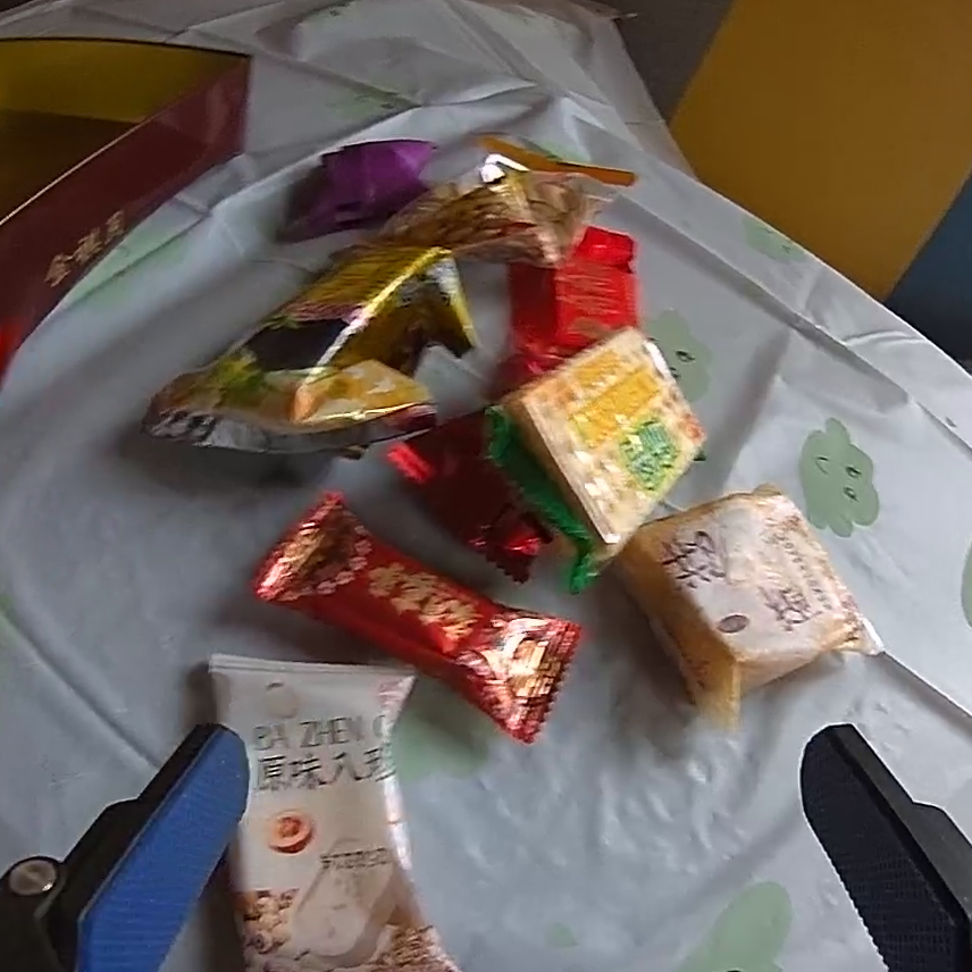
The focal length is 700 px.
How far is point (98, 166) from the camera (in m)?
0.188
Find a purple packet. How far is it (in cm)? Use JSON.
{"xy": [362, 182], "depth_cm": 26.4}
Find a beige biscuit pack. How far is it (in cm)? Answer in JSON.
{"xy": [735, 583], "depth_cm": 19.9}
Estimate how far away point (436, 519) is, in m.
0.207
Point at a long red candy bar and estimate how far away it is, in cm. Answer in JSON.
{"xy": [495, 654], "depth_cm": 17.4}
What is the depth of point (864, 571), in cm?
25.3
